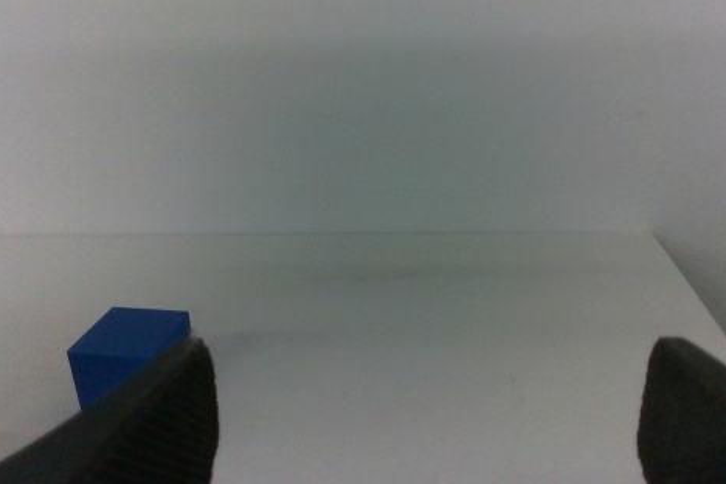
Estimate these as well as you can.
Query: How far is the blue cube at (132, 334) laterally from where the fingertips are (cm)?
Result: 15.7 left
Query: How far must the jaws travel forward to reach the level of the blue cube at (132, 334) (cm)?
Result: 25.7
